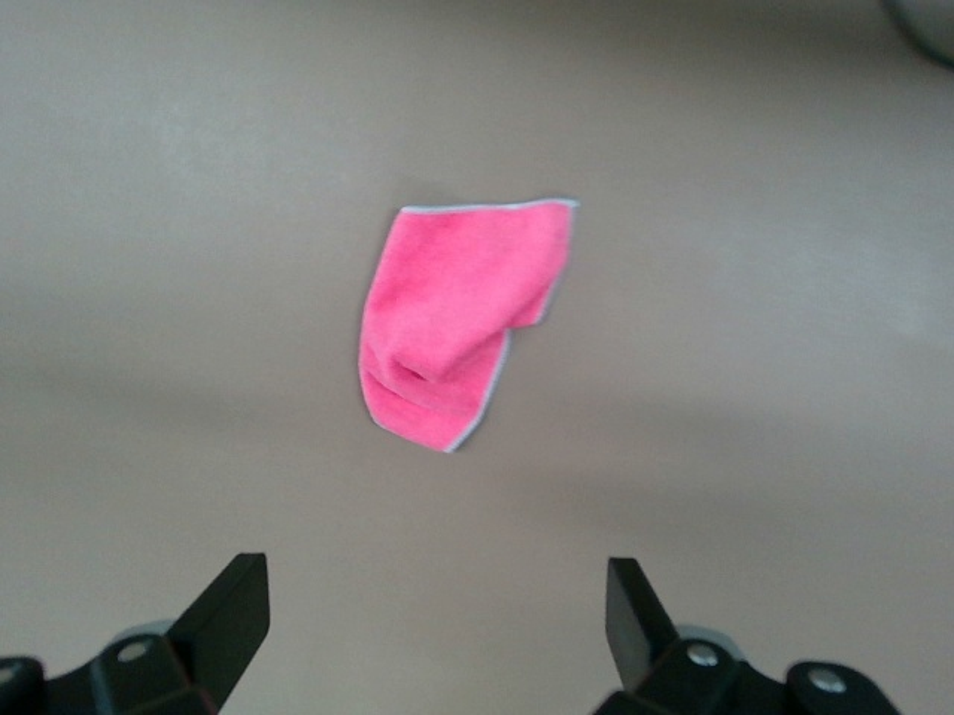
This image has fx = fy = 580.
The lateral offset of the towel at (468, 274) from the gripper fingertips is 0.4 cm right.
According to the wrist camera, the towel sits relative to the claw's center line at 9.4 cm up.
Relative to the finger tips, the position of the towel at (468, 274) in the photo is higher.
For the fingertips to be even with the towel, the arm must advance 34.8 cm.
